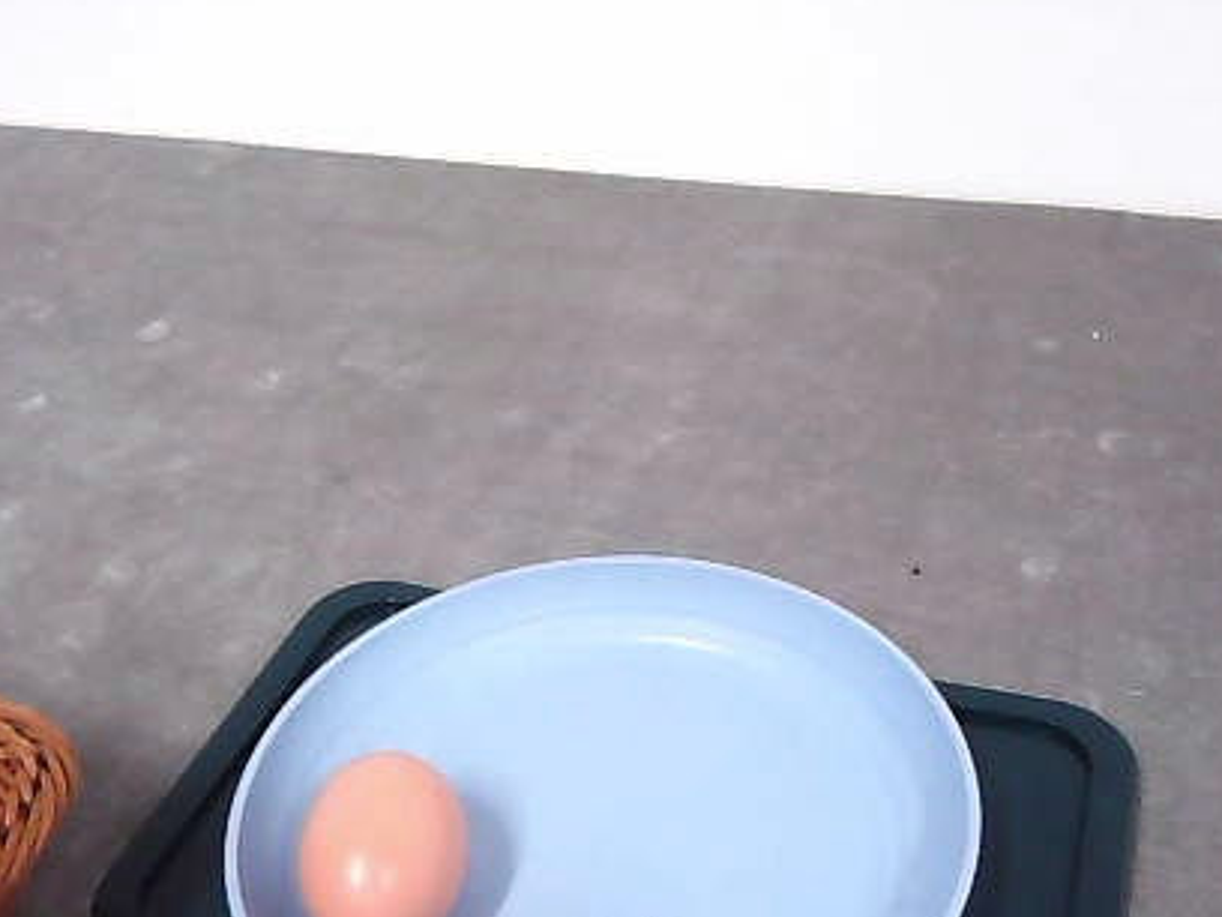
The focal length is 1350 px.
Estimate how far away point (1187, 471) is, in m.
0.50
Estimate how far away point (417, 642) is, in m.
0.42
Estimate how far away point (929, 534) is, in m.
0.48
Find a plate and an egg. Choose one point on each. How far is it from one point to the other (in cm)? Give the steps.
Plate: at (687, 750), depth ≈ 39.8 cm
Egg: at (387, 834), depth ≈ 33.6 cm
Difference across the image ≈ 7.9 cm
Depth difference = 39.8 − 33.6 = 6.2 cm
Distance = √(difference across the image² + depth difference²) = √(7.9² + 6.2²) = 10.0 cm
